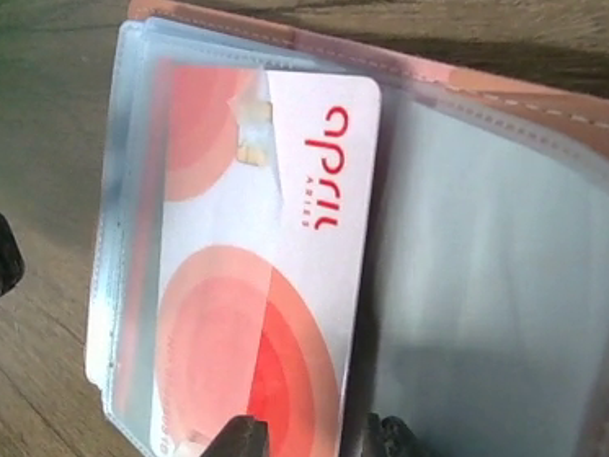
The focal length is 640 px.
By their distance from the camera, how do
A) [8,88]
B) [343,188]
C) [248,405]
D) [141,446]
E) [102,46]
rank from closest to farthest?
[343,188] < [248,405] < [141,446] < [102,46] < [8,88]

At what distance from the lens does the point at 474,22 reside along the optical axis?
0.093 m

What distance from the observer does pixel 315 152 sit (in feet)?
0.325

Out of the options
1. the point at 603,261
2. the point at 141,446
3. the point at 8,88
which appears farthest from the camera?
the point at 8,88

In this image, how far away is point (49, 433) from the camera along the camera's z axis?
0.750 ft

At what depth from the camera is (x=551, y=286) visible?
79mm

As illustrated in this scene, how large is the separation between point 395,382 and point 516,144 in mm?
39

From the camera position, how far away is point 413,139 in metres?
0.094

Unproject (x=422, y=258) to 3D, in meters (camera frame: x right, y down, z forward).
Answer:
(0.017, 0.004, 0.092)

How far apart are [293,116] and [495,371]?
49 millimetres

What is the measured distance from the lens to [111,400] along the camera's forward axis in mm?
161

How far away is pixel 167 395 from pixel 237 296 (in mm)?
36

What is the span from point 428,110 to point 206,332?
0.203 ft

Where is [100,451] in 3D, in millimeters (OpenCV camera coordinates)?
(-63, 69, 197)

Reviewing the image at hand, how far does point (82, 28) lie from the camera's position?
19.4 centimetres

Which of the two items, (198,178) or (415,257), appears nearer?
(415,257)

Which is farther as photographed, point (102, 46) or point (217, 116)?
point (102, 46)

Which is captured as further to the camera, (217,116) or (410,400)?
(217,116)

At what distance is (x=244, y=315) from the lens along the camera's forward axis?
0.379ft

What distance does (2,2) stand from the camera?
24.9 cm

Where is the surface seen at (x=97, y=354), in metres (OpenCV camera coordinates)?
(-0.055, 0.034, 0.170)
